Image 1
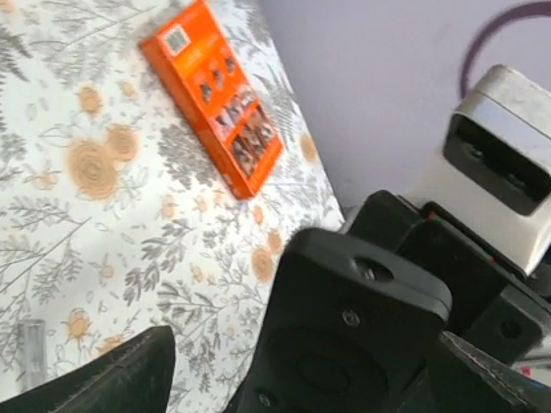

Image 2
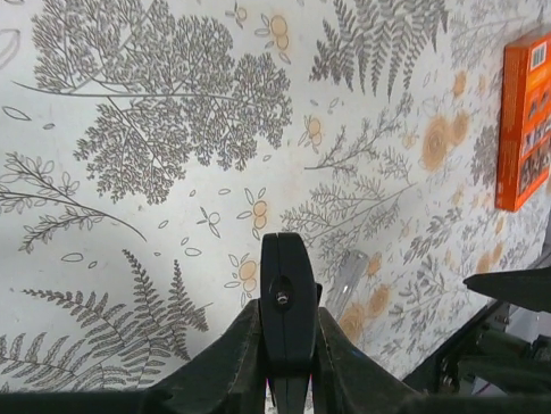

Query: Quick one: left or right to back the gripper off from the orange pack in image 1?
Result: Right.
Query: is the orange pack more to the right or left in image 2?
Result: Right.
